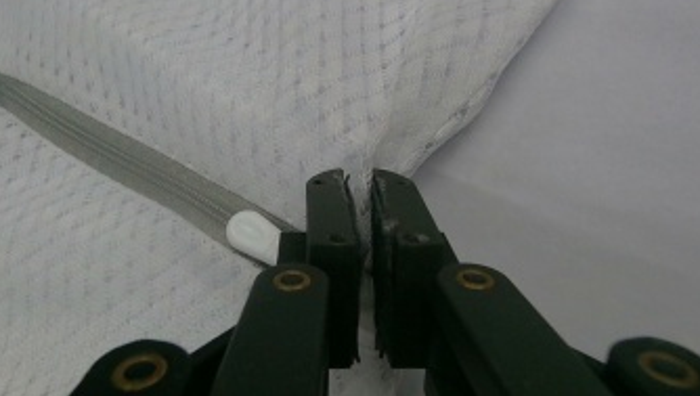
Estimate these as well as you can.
### Depth to the spot at (420, 59), please. I need it in cm. Tell me briefly.
Along the camera's viewing axis, the spot at (420, 59) is 12.0 cm out.

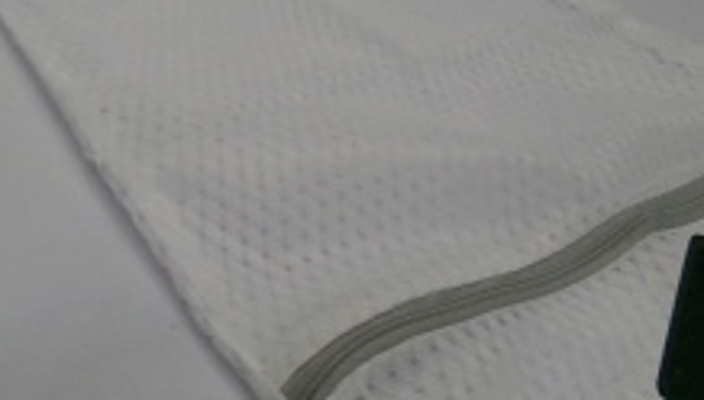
### Depth to the spot at (486, 104), please. I need it in cm. Tell me briefly.
Along the camera's viewing axis, the spot at (486, 104) is 31.0 cm out.

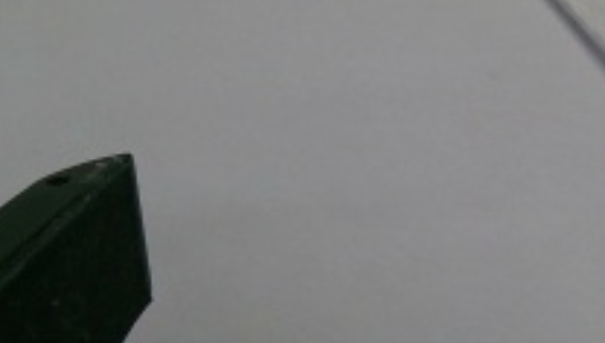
### Depth to the spot at (394, 100), please. I need it in cm. Tell me briefly.
Along the camera's viewing axis, the spot at (394, 100) is 24.0 cm out.

